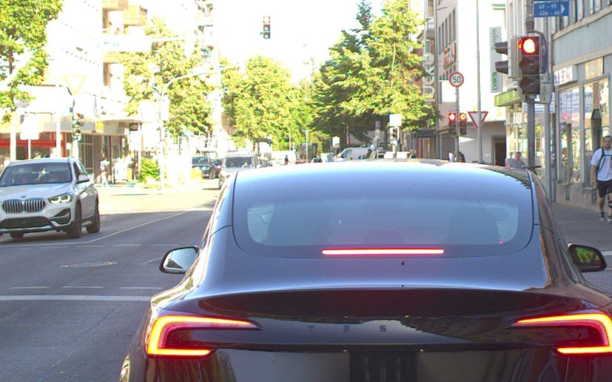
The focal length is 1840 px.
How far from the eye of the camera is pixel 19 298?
19.3 m

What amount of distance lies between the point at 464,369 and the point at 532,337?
0.80 ft

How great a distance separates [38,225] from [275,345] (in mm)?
29470

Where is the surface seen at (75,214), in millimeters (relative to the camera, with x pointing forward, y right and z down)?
(34750, -4326, 431)

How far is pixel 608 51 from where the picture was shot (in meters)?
46.4

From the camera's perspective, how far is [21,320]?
16719mm

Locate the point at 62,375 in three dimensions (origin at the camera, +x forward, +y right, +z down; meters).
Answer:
(12.55, -1.65, 1.24)

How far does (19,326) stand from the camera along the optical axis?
16074mm

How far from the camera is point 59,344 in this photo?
14.6m

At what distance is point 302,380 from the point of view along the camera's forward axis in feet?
18.9

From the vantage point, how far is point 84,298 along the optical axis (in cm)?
1888

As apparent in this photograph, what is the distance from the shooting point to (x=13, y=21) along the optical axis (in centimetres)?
4436

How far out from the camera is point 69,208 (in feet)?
114

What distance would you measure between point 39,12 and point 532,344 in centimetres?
4763

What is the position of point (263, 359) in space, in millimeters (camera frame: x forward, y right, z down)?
(5772, -134, 524)
